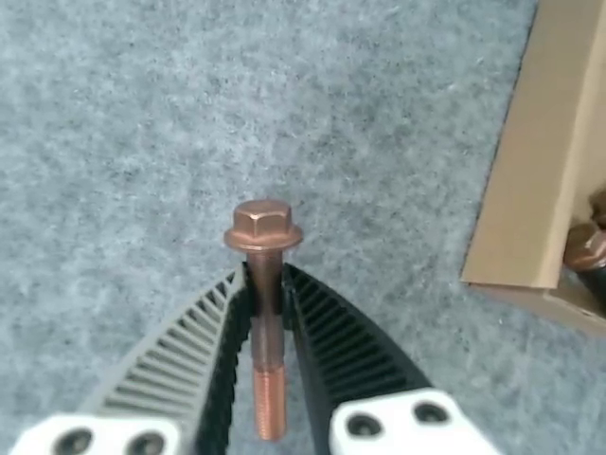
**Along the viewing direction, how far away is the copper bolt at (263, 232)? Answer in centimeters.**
11.5 cm

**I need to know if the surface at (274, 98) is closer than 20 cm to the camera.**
Yes

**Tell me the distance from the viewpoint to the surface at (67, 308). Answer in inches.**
5.5 in

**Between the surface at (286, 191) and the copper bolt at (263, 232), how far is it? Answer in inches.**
1.6 in

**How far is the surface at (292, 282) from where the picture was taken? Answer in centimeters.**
11.7 cm

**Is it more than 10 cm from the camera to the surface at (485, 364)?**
Yes

